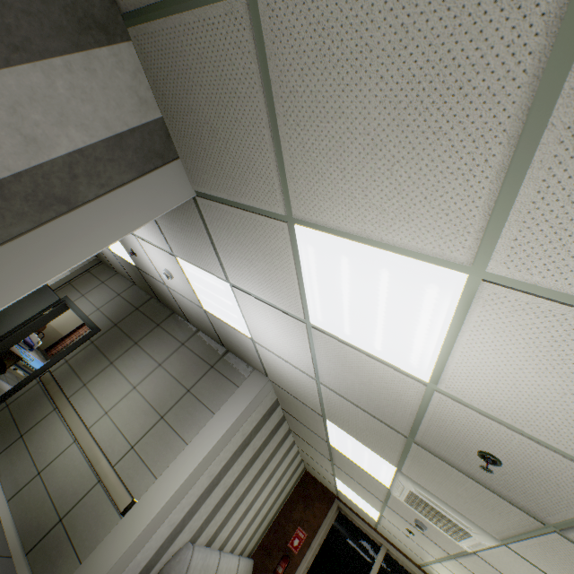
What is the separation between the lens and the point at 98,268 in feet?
23.9

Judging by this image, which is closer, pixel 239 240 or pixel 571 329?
pixel 571 329

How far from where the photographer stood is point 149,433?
4.02m

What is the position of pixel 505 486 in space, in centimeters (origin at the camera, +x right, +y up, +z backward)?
(158, -144, -208)

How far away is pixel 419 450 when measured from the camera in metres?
2.60

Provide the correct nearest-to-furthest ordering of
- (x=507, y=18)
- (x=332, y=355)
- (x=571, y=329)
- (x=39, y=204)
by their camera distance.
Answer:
(x=507, y=18), (x=571, y=329), (x=39, y=204), (x=332, y=355)

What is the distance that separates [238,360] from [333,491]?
5106mm

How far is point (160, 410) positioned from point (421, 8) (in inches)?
192

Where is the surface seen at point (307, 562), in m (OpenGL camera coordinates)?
(0.46, -6.28, -6.53)

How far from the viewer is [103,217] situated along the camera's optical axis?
5.98 ft

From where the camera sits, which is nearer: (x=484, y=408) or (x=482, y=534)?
(x=484, y=408)

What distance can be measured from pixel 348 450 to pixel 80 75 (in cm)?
469

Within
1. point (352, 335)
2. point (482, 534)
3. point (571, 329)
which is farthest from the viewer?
point (482, 534)

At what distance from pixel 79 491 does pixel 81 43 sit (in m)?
4.67

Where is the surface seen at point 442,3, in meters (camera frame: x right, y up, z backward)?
(0.42, 0.77, -0.78)

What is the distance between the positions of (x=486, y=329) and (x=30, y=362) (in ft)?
31.8

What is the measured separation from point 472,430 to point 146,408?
419 cm

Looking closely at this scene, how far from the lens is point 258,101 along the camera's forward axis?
134 cm

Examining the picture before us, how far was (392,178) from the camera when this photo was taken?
3.84ft

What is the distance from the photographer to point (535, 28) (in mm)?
704

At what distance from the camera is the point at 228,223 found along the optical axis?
87.3 inches

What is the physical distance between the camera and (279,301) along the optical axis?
8.20 ft

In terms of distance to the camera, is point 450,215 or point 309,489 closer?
point 450,215
